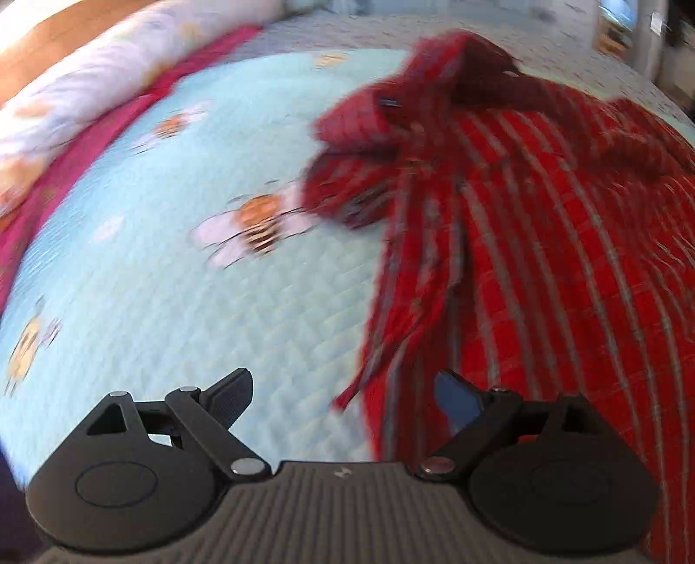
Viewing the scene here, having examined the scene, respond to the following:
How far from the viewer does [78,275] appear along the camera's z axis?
326mm

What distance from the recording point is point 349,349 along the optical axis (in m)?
0.231

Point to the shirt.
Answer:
(542, 226)

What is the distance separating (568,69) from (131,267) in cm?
114.1

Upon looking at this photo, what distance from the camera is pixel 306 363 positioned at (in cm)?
22.9

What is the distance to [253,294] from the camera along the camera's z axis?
0.887ft

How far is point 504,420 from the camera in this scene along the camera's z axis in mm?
75

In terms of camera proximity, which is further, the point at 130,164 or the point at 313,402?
the point at 130,164

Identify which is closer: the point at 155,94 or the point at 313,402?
the point at 313,402

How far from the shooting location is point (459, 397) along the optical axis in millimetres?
110

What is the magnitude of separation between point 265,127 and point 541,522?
20.53 inches

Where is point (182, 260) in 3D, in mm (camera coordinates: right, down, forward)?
(-166, -38, 307)

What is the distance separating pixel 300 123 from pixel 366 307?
0.330 m

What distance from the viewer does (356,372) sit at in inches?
8.58

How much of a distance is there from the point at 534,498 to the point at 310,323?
21.2cm

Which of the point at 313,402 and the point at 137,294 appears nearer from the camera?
the point at 313,402

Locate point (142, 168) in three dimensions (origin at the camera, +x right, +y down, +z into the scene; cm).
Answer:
(-33.5, -21.7, 44.0)

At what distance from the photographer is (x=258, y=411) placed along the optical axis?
21.1 centimetres
